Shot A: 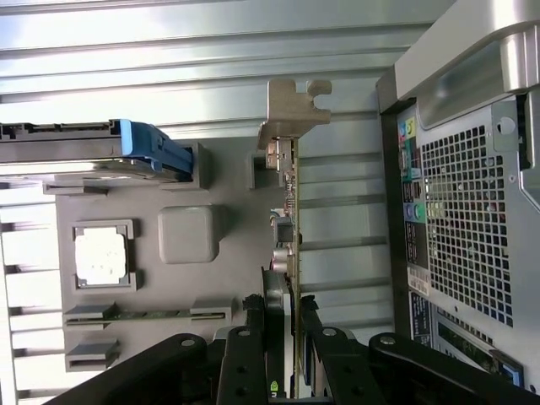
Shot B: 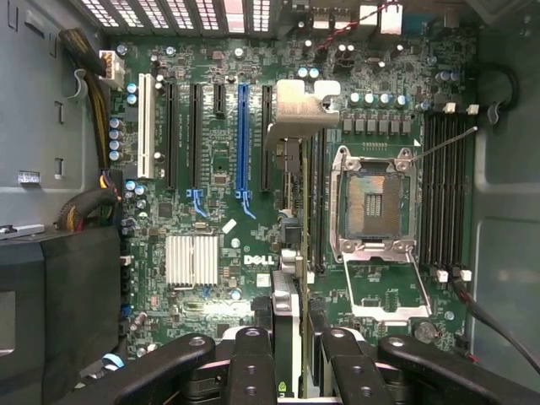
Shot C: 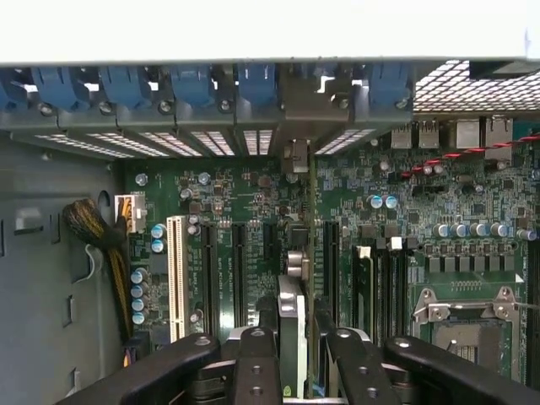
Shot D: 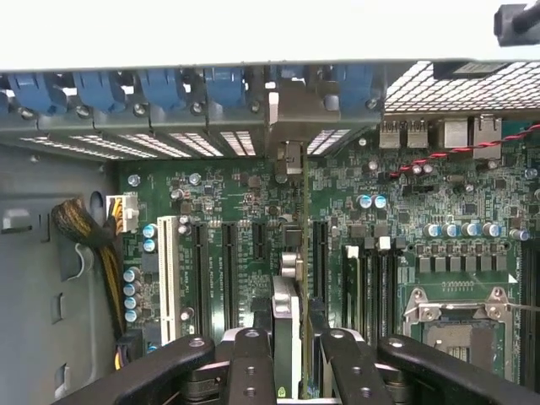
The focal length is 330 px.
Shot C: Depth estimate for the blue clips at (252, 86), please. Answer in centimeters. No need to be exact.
about 10 centimeters
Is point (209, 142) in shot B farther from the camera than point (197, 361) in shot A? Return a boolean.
true
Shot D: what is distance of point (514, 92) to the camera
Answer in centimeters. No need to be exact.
about 15 centimeters
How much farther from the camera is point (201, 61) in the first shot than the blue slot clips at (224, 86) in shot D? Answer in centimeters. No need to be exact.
21 centimeters
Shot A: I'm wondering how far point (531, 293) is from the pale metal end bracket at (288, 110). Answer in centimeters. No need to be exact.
about 15 centimeters
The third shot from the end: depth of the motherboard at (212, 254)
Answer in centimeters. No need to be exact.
about 28 centimeters
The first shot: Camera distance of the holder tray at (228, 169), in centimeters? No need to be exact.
about 31 centimeters
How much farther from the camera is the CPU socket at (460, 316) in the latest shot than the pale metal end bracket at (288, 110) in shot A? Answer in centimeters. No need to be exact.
10 centimeters
